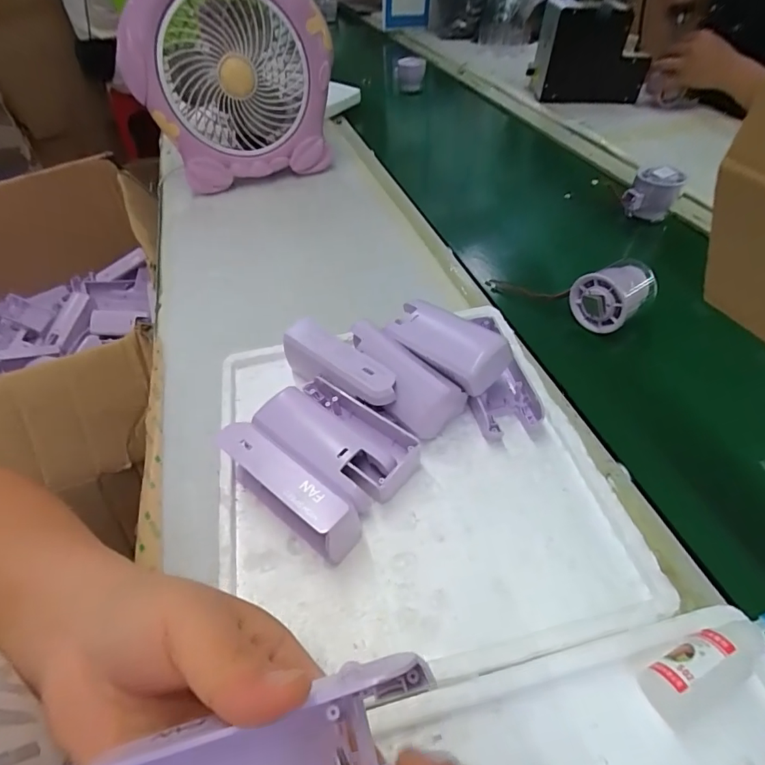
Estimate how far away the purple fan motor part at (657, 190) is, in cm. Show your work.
Edge pixels: (668, 166), (636, 218)
Actual size ~ 7.8 cm
Size in the image = sqrt((668 - 636)**2 + (218 - 166)**2) = 61 px
Focal length ~ 450 px
Depth = focal length * actual size / size in the image = 450 * 7.8 / 61 = 57.5 cm
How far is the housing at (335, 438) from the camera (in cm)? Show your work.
Edge pixels: (282, 389), (401, 487)
Actual size ~ 11.0 cm
Size in the image = sqrt((401 - 282)**2 + (487 - 389)**2) = 154 px
Depth = focal length * actual size / size in the image = 450 * 11.0 / 154 = 32.1 cm
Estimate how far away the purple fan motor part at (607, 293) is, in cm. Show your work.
Edge pixels: (571, 312), (657, 281)
Actual size ~ 8.9 cm
Size in the image = sqrt((657 - 571)**2 + (312 - 281)**2) = 91 px
Depth = focal length * actual size / size in the image = 450 * 8.9 / 91 = 44.0 cm
